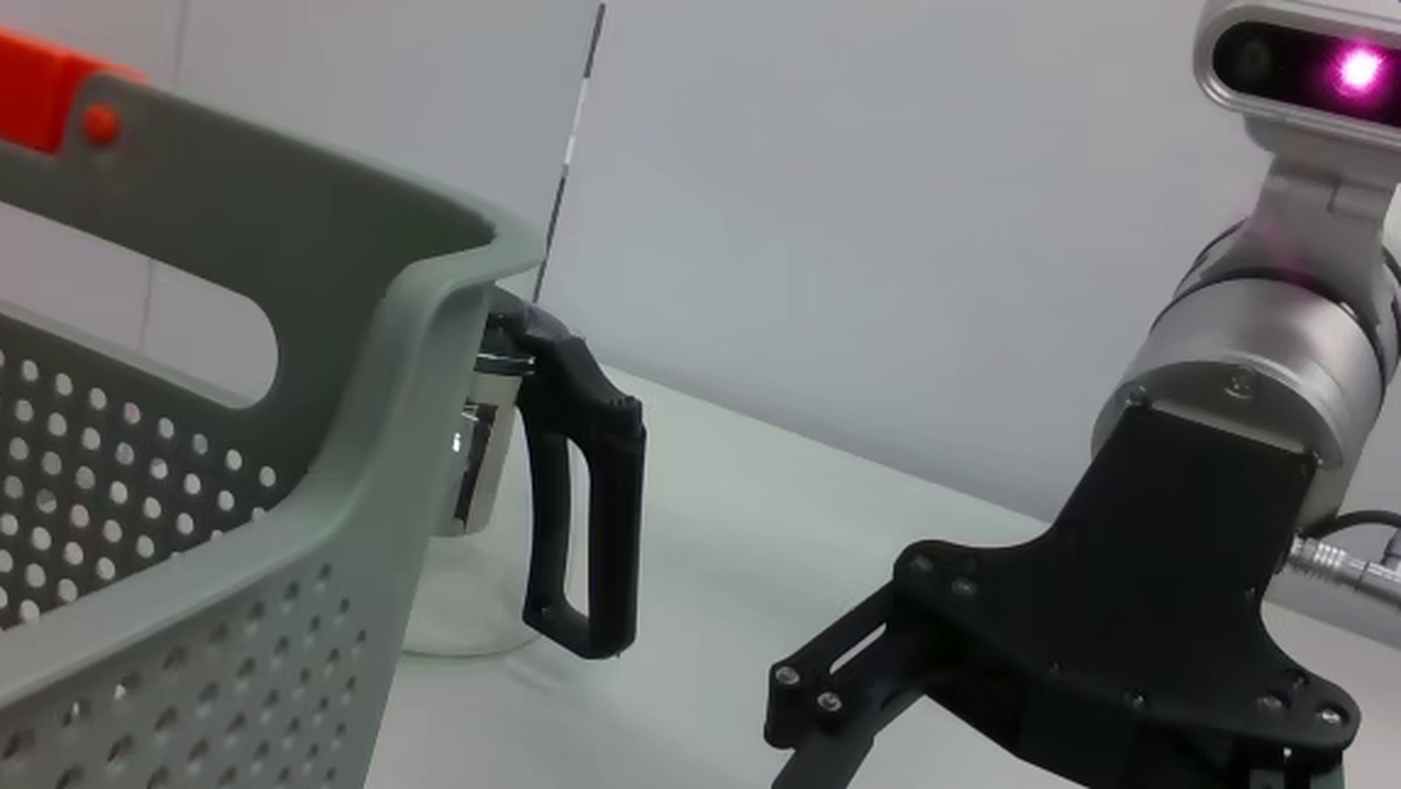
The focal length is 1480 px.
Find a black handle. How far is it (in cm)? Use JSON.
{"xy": [567, 401], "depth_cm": 49.2}
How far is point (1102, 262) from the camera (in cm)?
83.1
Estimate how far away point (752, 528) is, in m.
0.730
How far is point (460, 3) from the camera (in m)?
0.731
